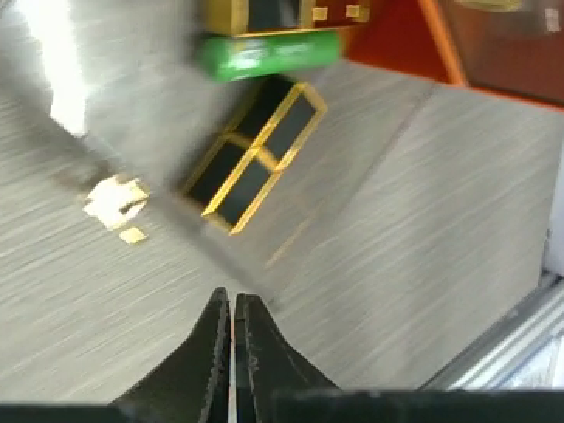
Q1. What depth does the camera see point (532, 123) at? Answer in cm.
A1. Roughly 50.9 centimeters from the viewpoint.

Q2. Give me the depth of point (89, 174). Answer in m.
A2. That's 0.249 meters.

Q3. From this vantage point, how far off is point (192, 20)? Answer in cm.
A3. 25.9 centimeters.

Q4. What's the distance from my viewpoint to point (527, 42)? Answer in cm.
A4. The camera is 22.7 centimeters from point (527, 42).

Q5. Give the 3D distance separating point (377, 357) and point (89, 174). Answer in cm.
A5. approx 29.2 centimeters

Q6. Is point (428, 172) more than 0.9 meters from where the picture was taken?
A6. no

